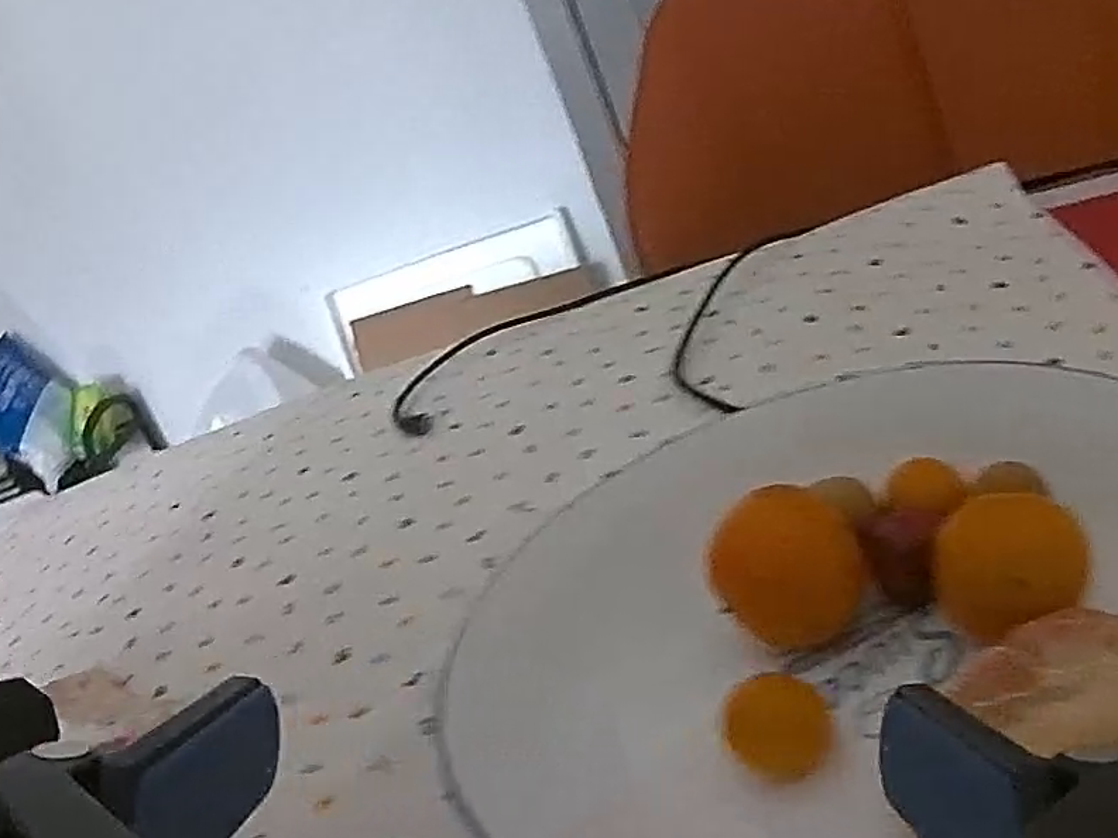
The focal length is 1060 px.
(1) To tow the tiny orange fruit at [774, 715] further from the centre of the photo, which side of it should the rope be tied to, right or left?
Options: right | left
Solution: right
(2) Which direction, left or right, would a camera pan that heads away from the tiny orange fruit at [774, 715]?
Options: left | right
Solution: left
